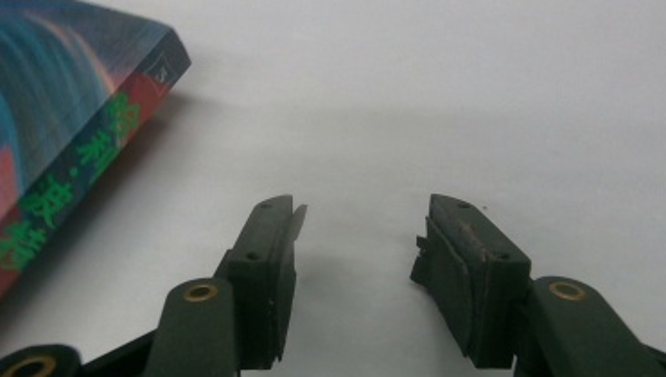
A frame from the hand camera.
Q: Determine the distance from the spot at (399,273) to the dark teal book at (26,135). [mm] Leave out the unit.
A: 114
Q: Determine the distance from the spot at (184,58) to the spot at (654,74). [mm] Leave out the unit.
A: 160
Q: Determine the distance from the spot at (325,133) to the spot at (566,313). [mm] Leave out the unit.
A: 95
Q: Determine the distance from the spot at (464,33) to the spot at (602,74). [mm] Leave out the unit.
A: 50
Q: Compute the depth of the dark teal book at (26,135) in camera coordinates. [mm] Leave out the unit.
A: 110
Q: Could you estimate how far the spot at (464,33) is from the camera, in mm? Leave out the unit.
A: 153
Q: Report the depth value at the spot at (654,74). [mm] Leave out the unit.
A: 133
